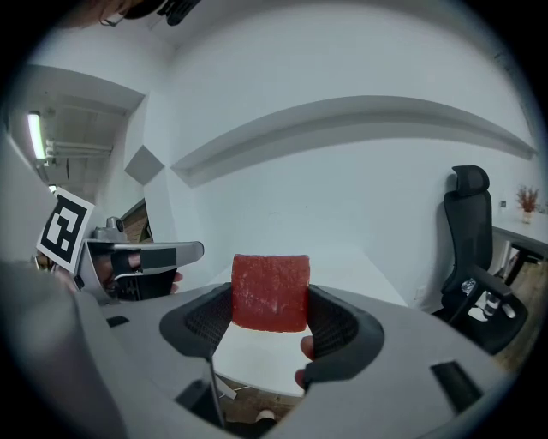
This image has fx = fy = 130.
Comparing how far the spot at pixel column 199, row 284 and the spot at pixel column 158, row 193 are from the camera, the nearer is the spot at pixel column 158, row 193.
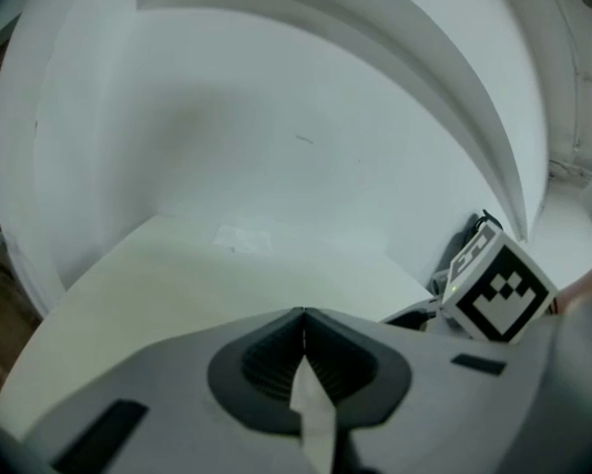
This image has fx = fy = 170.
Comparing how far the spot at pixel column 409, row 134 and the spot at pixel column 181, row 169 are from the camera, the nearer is the spot at pixel column 181, row 169.
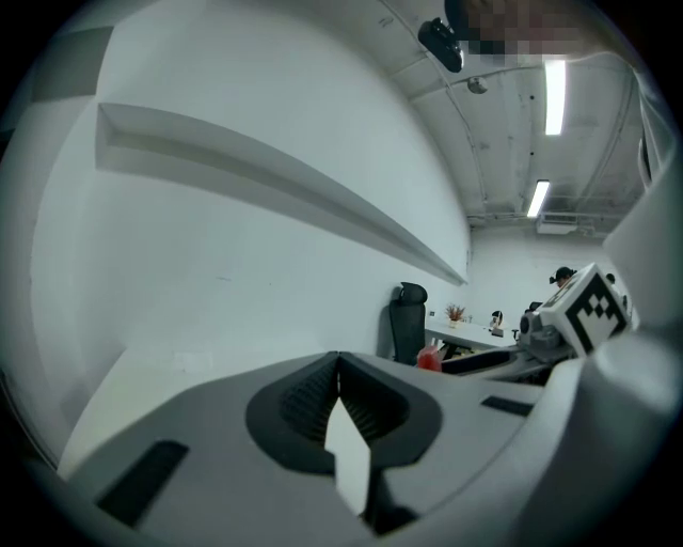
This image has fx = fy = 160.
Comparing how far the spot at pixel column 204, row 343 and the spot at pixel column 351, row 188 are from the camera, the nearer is the spot at pixel column 204, row 343.
